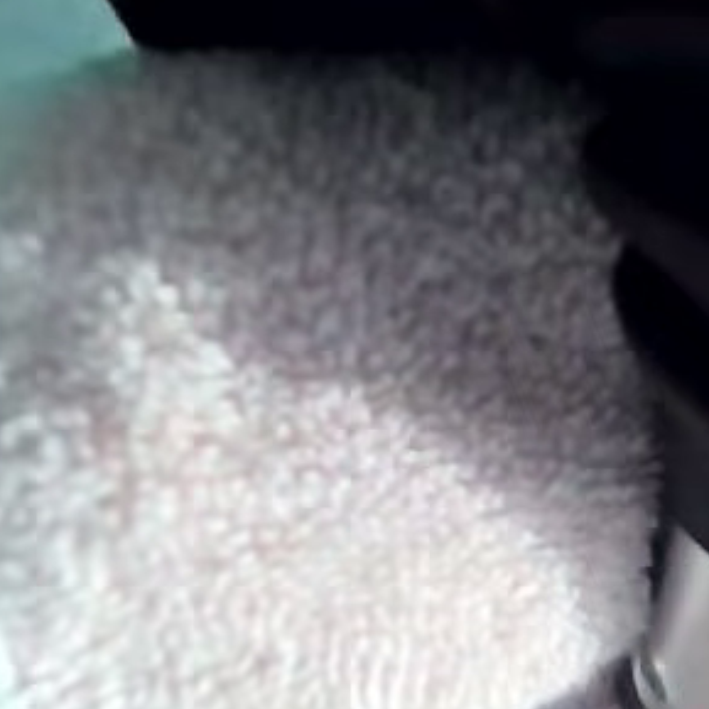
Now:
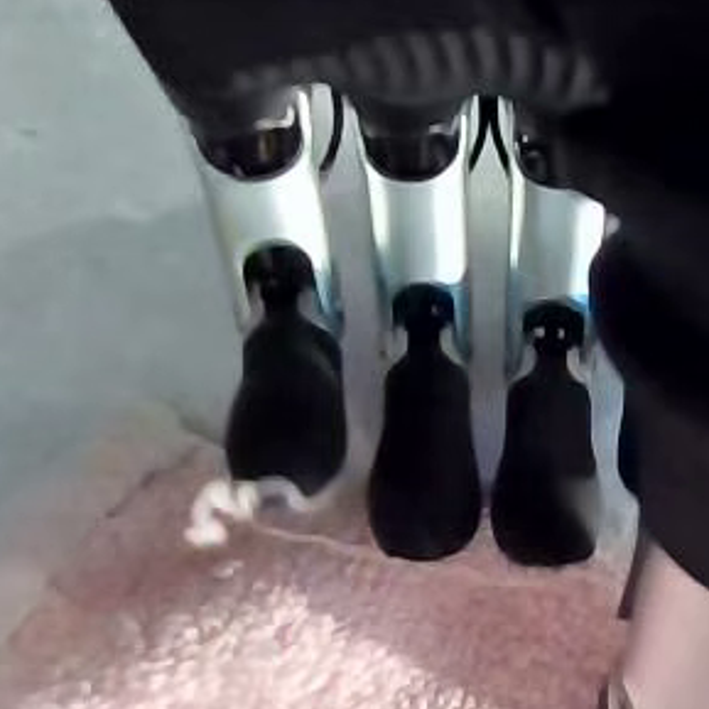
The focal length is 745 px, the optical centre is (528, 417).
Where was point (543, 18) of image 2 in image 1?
on the gripper
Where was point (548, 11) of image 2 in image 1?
on the gripper
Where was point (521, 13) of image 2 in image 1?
on the gripper
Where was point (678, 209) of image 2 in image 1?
on the gripper
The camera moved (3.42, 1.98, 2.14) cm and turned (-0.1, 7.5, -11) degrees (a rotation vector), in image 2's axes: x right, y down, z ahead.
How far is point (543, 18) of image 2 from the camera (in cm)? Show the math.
In image 1: it moves with the camera, so can't triangulate
Depth by eye ≈ 7.3 cm
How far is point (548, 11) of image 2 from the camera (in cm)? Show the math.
In image 1: it moves with the camera, so can't triangulate
Depth by eye ≈ 7.2 cm
